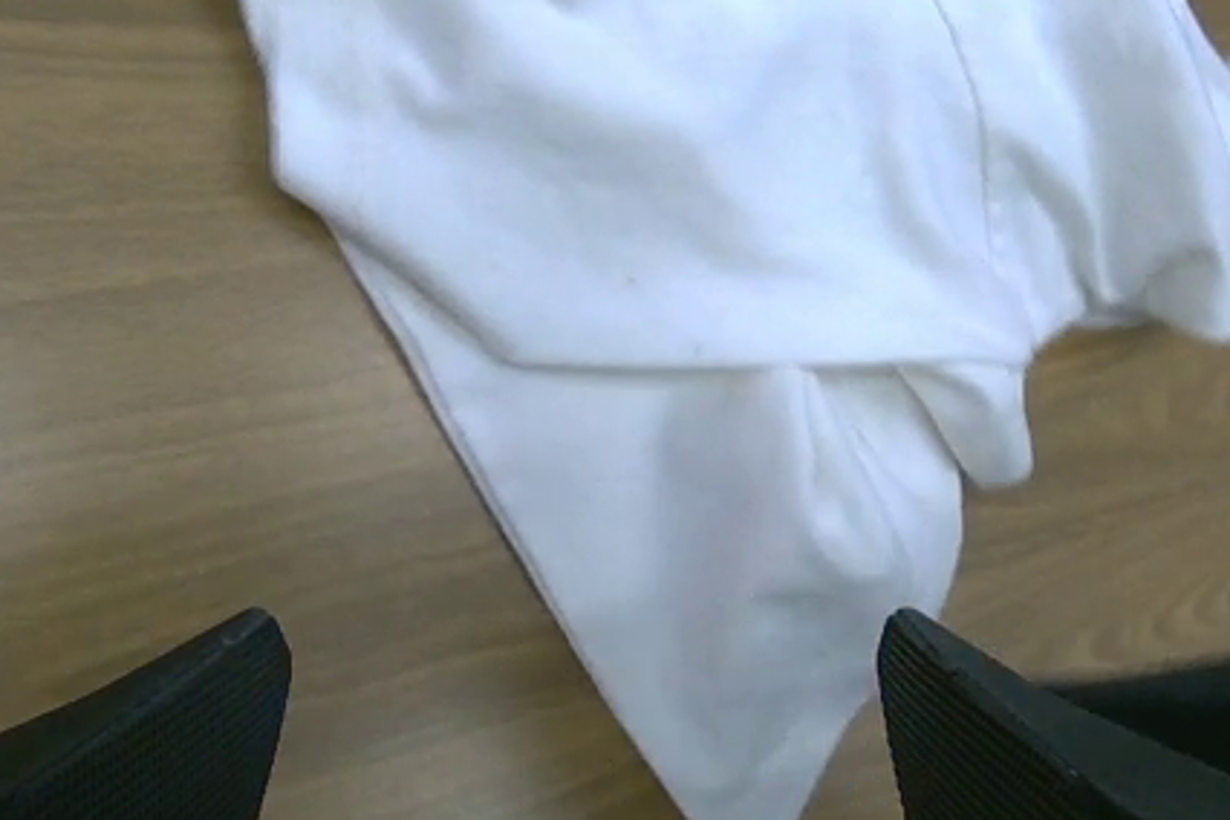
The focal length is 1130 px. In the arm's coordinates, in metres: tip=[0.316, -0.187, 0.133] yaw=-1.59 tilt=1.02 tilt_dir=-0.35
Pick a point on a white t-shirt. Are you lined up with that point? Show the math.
White t-shirt: pixel (720, 122)
Where the gripper would land if lowered straight down: (349, 611)
Error right in the image ≈ 0.072 m
Error up in the image ≈ 0.110 m
Image right, in the arm's axes = (cos(yaw), sin(yaw)) = (cos(-1.59), sin(-1.59)) = (-0.019, -1.000)
Image up, in the arm's axes = (-sin(yaw), cos(yaw)) = (1.000, -0.019)
Move = error right × image right + error up × image up = 0.072 × (-0.019, -1.000) + 0.110 × (1.000, -0.019) = (0.109, -0.074) m
Target = tip + move = (0.316, -0.187) + (0.109, -0.074) = (0.425, -0.261) m
Length of the move = √(0.109² + (-0.074)²) = 0.132 m
Lined up (within 0.02 m)? 0.132 ≥ 0.02, so no
